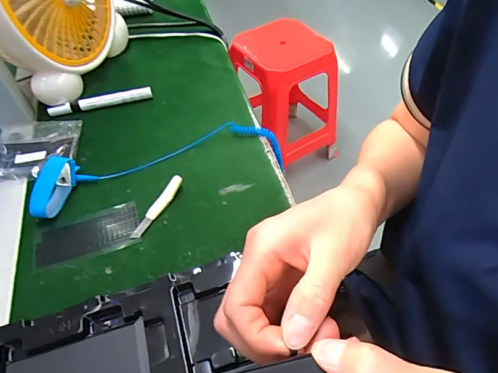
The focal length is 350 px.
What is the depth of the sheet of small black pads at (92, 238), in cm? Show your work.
Edges: (34, 254), (139, 220)
Actual span across the view ≈ 11.9 cm
Span in pixels = √((139 − 34)² + (254 − 220)²) = 110 px
Depth = focal length × actual span / span in pixels = 350 × 11.9 / 110 = 37.9 cm
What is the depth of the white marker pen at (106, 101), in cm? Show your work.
Edges: (46, 111), (151, 92)
Actual span across the view ≈ 15.3 cm
Span in pixels = √((151 − 46)² + (111 − 92)²) = 107 px
Depth = focal length × actual span / span in pixels = 350 × 15.3 / 107 = 50.0 cm
